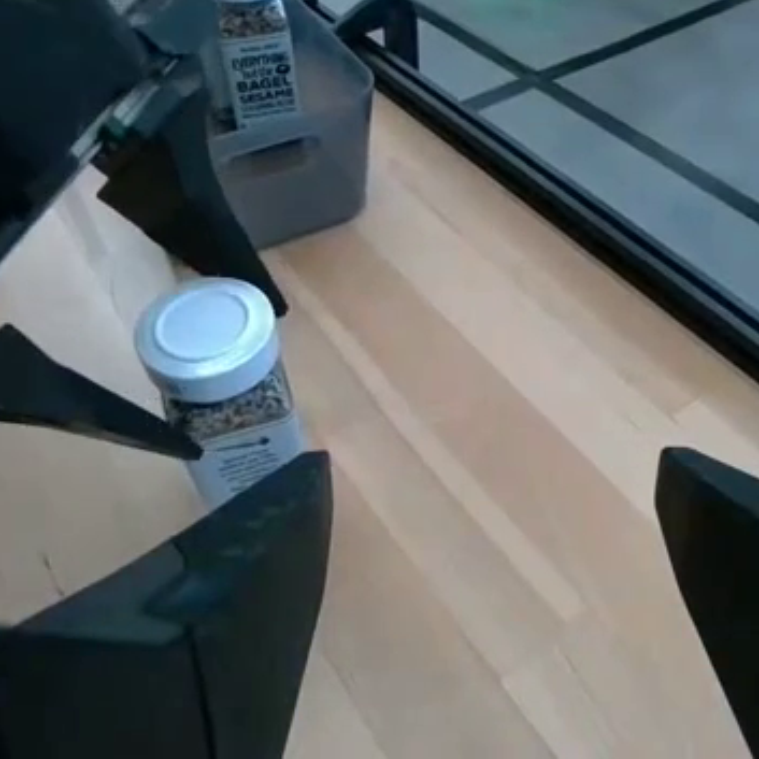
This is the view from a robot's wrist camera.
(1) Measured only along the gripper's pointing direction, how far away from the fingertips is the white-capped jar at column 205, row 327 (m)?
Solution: That'd be 0.121 m.
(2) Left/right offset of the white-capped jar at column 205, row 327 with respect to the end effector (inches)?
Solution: Close to 3.2 in to the left.
